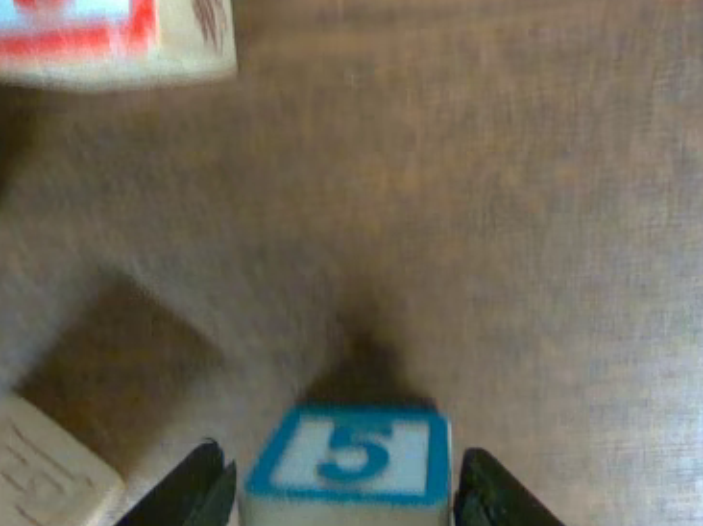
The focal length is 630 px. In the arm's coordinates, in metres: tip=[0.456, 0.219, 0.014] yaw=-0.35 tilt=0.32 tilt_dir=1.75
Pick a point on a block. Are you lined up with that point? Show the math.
Block: pixel (346, 502)
Going straight down, the gripper lands at: (336, 477)
Error right in the image ≈ 0.004 m
Error up in the image ≈ 0.004 m
Image right, in the arm's axes = (cos(yaw), sin(yaw)) = (cos(-0.35), sin(-0.35)) = (0.939, -0.343)
Image up, in the arm's axes = (-sin(yaw), cos(yaw)) = (0.343, 0.939)
Move = error right × image right + error up × image up = 0.004 × (0.939, -0.343) + 0.004 × (0.343, 0.939) = (0.005, 0.002) m
Goal = tip + move = (0.456, 0.219) + (0.005, 0.002) = (0.461, 0.221) m
Length of the move = √(0.005² + 0.002²) = 0.005 m
Lined up (within 0.02 m)? 0.005 < 0.02, so yes
